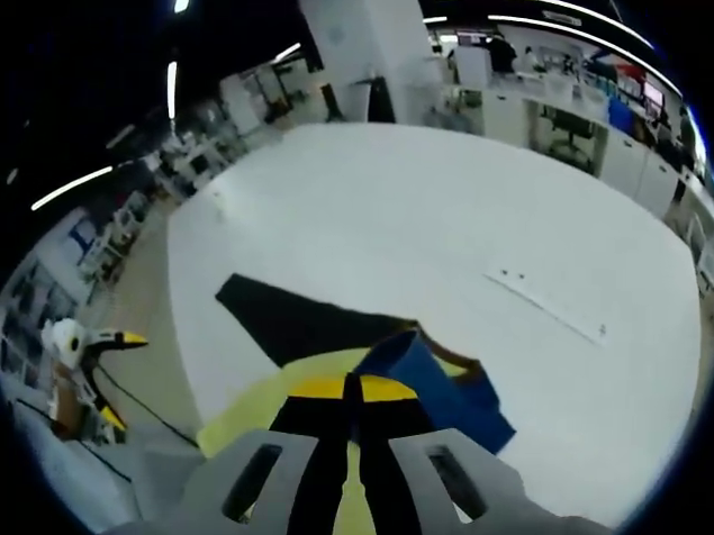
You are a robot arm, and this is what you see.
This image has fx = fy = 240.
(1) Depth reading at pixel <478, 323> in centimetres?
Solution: about 32.9 centimetres
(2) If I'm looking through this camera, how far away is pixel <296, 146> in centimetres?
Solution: about 116.9 centimetres
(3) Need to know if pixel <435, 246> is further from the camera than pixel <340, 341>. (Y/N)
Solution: Y
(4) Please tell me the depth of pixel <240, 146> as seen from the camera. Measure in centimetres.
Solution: about 470.8 centimetres
